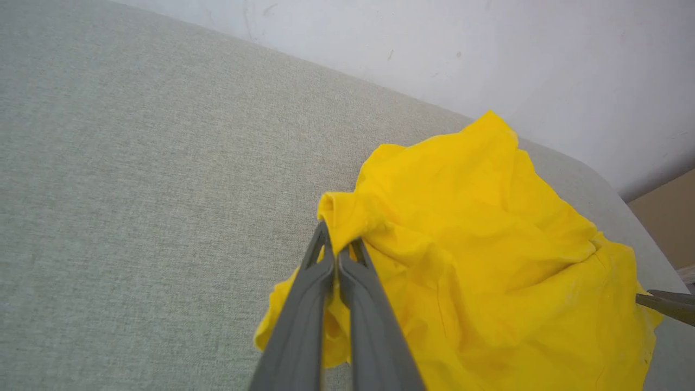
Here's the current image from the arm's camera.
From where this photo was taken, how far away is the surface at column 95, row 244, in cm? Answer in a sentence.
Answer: Relative to the camera, the surface at column 95, row 244 sits at a depth of 14.5 cm.
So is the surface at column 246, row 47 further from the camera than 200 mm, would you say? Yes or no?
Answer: Yes.
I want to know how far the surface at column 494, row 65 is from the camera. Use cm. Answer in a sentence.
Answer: In camera coordinates, the surface at column 494, row 65 has a depth of 52.6 cm.
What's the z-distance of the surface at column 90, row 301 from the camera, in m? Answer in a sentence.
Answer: The surface at column 90, row 301 is at a depth of 0.131 m.
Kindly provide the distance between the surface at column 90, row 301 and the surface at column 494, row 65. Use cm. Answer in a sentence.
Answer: The 3D distance between the surface at column 90, row 301 and the surface at column 494, row 65 comes to 65.6 cm.
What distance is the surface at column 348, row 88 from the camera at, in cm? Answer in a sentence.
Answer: The distance from the camera to the surface at column 348, row 88 is 33.9 cm.
